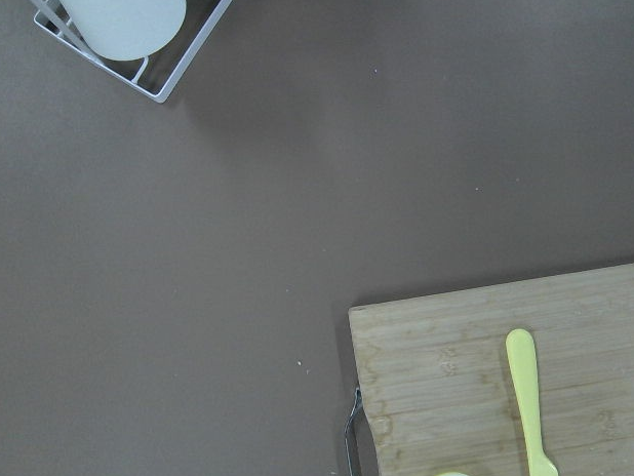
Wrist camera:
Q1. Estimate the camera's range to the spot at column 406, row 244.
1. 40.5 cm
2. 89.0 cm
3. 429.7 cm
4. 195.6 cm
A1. 1

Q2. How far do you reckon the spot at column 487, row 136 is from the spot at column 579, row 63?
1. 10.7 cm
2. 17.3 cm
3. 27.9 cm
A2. 1

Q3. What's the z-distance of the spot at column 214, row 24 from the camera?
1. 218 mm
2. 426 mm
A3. 2

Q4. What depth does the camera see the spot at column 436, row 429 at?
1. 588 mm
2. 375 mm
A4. 2

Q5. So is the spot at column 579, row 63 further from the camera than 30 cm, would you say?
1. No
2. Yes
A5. 2

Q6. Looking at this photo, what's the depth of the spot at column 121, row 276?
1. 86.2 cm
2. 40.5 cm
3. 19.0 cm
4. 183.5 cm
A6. 2

